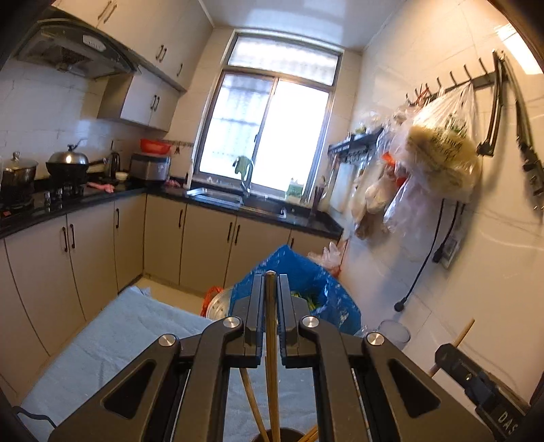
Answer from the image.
Work out how far the surface at [156, 143] is from the pale blue cloth near [112, 337]. [cm] Format: JSON
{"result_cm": 169}
Please verify whether the lens is less than 50 cm from the pale blue cloth near [112, 337]. Format: JSON
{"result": true}
The surface at [144, 237] is how far from the camera, in cm? Format: JSON
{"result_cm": 142}
What's the camera's distance to the surface at [156, 143], in cm? Format: JSON
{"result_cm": 152}
In the actual world, the surface at [144, 237] is how far from the surface at [282, 186], in cm? Format: JSON
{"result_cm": 128}
